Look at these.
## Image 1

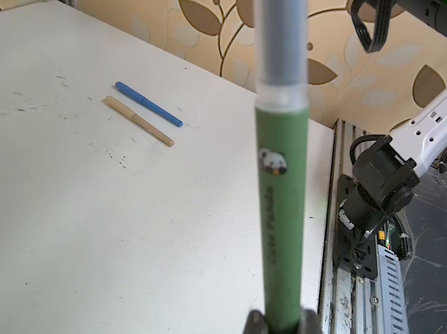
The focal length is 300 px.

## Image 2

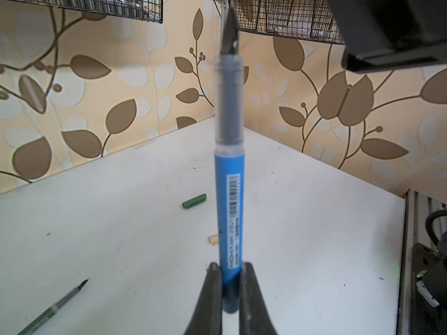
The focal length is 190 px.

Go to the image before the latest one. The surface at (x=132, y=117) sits 20.9 in from the camera.
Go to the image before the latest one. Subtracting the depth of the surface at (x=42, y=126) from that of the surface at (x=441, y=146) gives -5.4 in.
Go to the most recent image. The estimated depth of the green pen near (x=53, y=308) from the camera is 10.4 in.
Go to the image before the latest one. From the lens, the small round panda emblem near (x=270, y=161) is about 2.5 in away.
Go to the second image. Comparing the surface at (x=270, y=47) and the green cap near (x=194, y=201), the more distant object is the surface at (x=270, y=47).
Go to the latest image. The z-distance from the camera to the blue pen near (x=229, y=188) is 2.8 in.
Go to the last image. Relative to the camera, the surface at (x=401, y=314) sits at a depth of 10.9 in.
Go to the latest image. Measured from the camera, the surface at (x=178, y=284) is 11.9 in away.
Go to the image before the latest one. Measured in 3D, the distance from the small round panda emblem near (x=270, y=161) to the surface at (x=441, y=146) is 15.6 in.
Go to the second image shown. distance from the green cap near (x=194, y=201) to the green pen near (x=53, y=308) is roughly 10.0 in
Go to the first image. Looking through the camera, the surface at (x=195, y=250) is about 15.6 in away.
